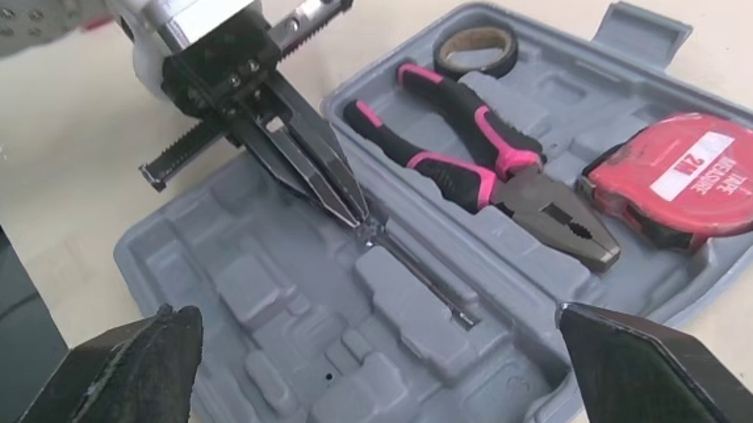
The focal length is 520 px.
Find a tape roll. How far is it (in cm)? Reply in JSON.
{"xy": [484, 37], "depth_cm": 29.6}
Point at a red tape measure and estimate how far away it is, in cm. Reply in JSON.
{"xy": [685, 181], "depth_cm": 20.2}
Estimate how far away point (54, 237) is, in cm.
30.9
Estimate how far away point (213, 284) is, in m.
0.243
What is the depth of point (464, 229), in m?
0.220
